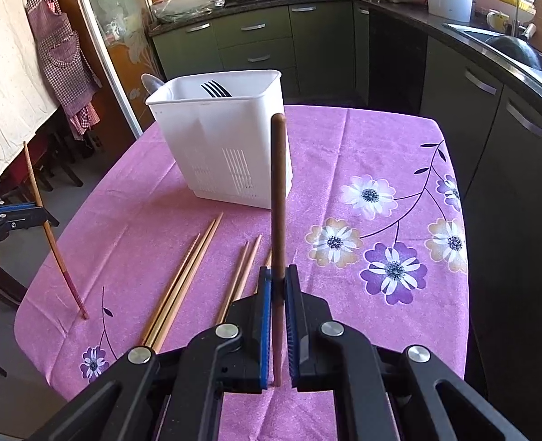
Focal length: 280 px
<question>Less than 300 cm from the camera: is that where point (190, 4) is? Reply YES or NO.</question>
<answer>YES.</answer>
<question>Less than 68 cm from the camera: is that where point (207, 40) is? Reply YES or NO.</question>
<answer>NO.</answer>
<question>Less than 10 cm from the camera: is that where point (193, 306) is? Reply YES or NO.</question>
<answer>NO.</answer>
<question>Less than 30 cm from the camera: is that where point (103, 187) is? Reply YES or NO.</question>
<answer>NO.</answer>
<question>Less than 20 cm from the camera: is that where point (255, 229) is? Reply YES or NO.</question>
<answer>NO.</answer>
<question>Less than 12 cm from the camera: is that where point (274, 403) is? Reply YES or NO.</question>
<answer>NO.</answer>
<question>How much distance separates the camera from point (278, 396) (centimetres)? Just the number.</question>
<answer>21.1</answer>
